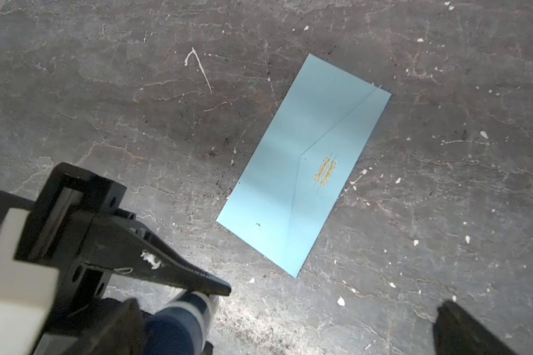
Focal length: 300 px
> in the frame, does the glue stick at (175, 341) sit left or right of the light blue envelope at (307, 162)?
Left
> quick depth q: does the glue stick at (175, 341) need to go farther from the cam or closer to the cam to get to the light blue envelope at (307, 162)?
Farther
